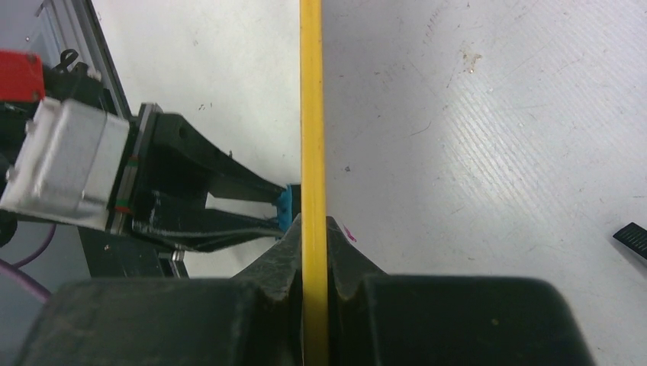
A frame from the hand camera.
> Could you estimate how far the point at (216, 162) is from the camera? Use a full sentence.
The point at (216, 162) appears at a camera distance of 0.219 m.
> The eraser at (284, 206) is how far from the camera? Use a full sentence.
The distance from the camera to the eraser at (284, 206) is 0.244 m.
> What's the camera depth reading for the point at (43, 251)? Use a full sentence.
The point at (43, 251) lies at roughly 0.521 m from the camera.
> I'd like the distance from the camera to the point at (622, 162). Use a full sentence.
As far as I can tell, the point at (622, 162) is 0.204 m from the camera.
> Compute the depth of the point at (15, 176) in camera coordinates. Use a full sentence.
The depth of the point at (15, 176) is 0.125 m.
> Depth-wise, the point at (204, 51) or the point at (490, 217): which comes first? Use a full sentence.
Of the two, the point at (204, 51) and the point at (490, 217), the one nearest the camera is the point at (490, 217).
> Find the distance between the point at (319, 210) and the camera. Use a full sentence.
From the viewpoint of this photo, the point at (319, 210) is 0.081 m away.
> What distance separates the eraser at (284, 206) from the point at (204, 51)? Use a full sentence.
From the eraser at (284, 206) to the point at (204, 51) it is 0.249 m.
